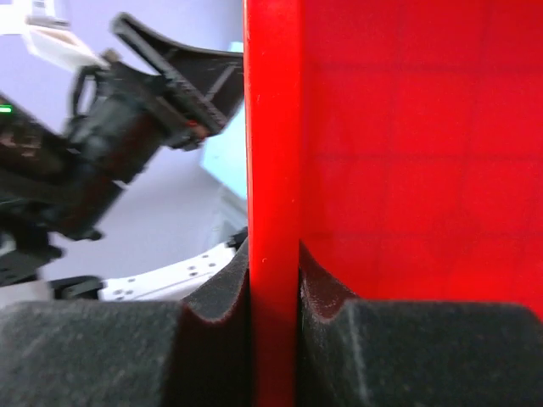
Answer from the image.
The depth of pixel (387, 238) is 6.7 inches.
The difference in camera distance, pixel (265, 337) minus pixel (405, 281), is -3.2 inches.
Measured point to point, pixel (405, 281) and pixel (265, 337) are 4.3 inches apart.
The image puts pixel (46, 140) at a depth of 7.8 inches.
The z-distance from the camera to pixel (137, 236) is 28.8 inches.
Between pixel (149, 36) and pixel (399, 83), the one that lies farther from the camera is pixel (149, 36).
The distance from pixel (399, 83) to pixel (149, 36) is 6.8 inches.
